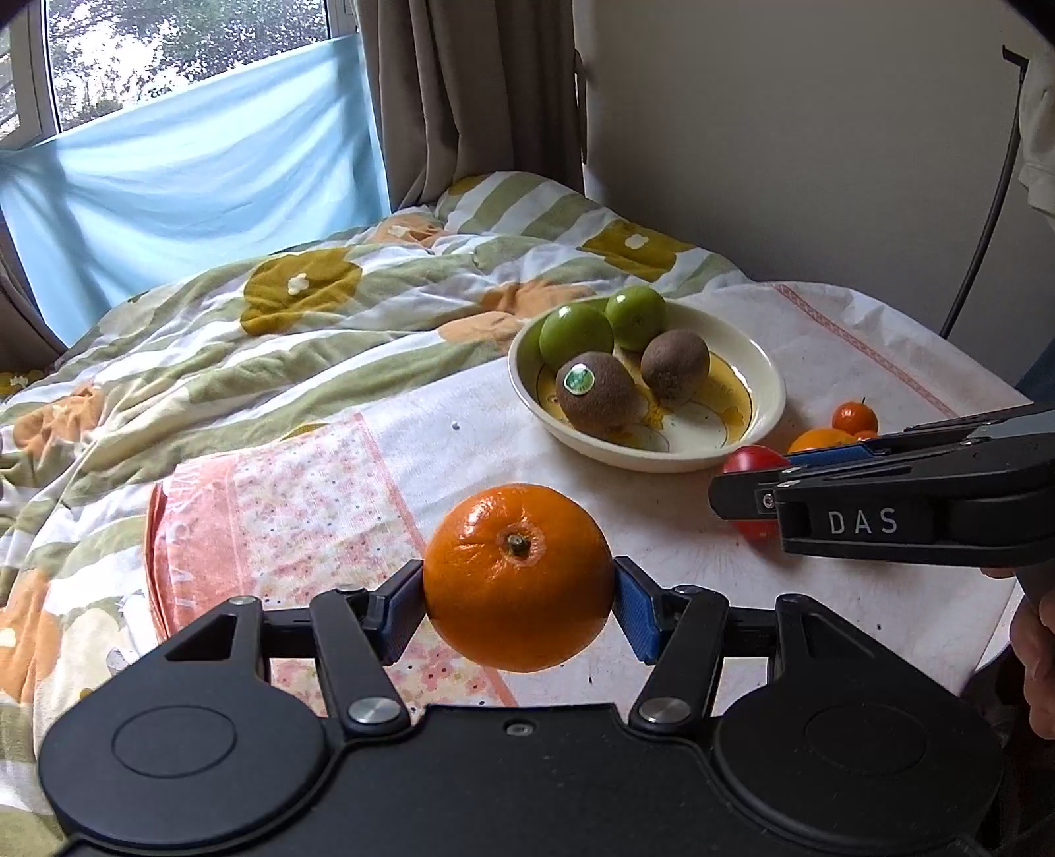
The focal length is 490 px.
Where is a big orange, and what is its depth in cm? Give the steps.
Location: (518, 572)
Opposite edges: (425, 593), (611, 562)
Span in pixels = √((611 - 425)² + (593 - 562)²) = 189 px
Physical span ≈ 5.1 cm
Depth = focal length · physical span / span in pixels = 490 · 5.1 / 189 = 13.2 cm
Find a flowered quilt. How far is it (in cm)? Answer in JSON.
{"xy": [250, 352], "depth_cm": 74.8}
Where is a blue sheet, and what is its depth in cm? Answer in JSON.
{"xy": [258, 159], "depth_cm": 107.3}
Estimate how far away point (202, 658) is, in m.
0.08
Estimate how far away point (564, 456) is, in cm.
32.0
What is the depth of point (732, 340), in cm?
36.8
